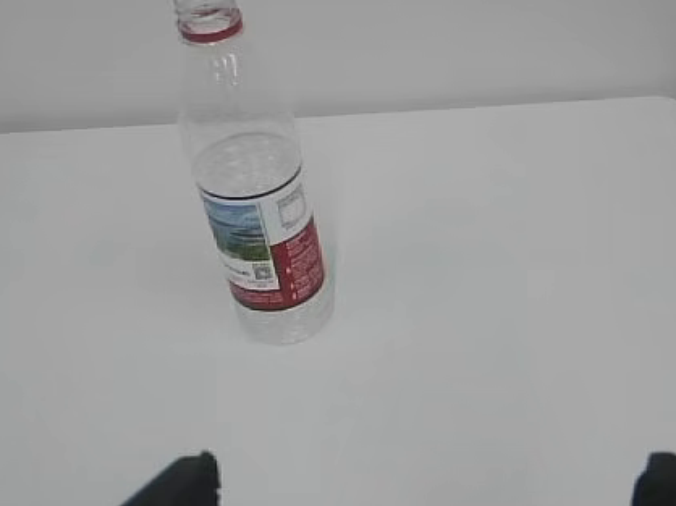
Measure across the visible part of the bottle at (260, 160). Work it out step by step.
Physical span ≈ 5.9 cm
Edge pixels: (194, 179), (300, 149)
Span in the image = sqrt((300 - 194)^2 + (179 - 149)^2) = 110 px
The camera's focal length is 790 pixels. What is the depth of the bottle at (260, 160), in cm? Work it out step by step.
Distance = focal length * physical span / span in the image = 790 * 5.9 / 110 = 42.4 cm
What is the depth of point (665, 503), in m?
0.101
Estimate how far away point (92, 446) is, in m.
0.461
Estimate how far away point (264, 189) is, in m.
0.430
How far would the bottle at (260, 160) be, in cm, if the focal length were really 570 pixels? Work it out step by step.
Distance = focal length * physical span / span in the image = 570 * 5.9 / 110 = 30.6 cm
